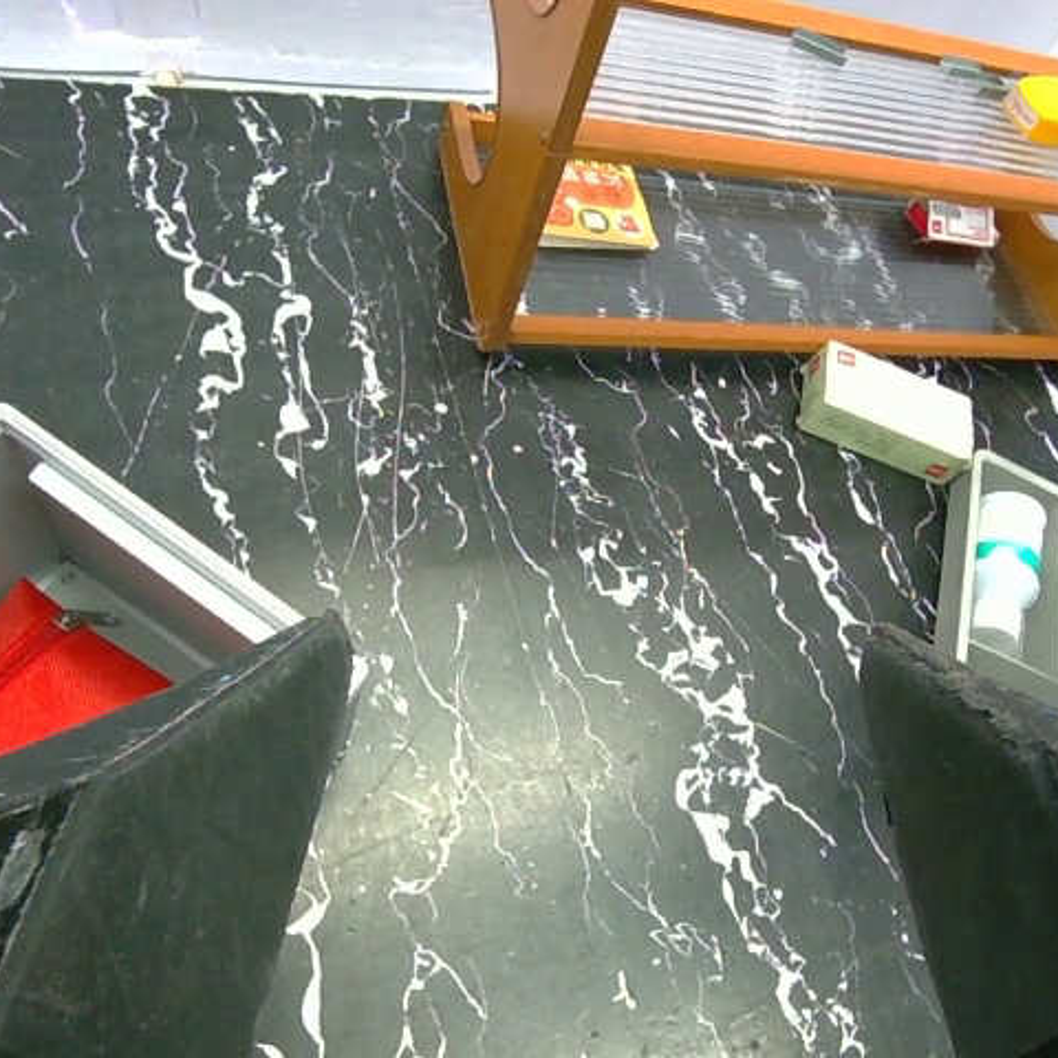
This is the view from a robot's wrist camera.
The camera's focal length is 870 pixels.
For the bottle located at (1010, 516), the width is 4 cm.
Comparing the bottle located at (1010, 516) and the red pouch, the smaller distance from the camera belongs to the red pouch.
